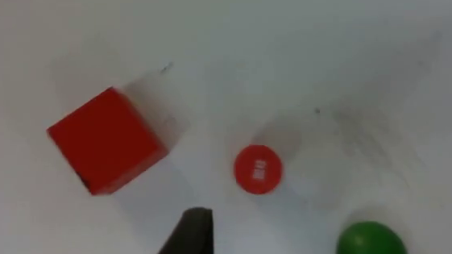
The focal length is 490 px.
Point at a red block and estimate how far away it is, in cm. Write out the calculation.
Position in the image: (108, 143)
Opposite edges: (82, 106), (133, 177)
Size in pixels = √((133 − 82)² + (177 − 106)²) = 87 px
True size ≈ 5.6 cm
Distance = focal length × true size / size in pixels = 490 × 5.6 / 87 = 31.5 cm
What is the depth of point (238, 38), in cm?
36.4
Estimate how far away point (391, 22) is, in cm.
36.8
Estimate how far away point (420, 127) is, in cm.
35.5
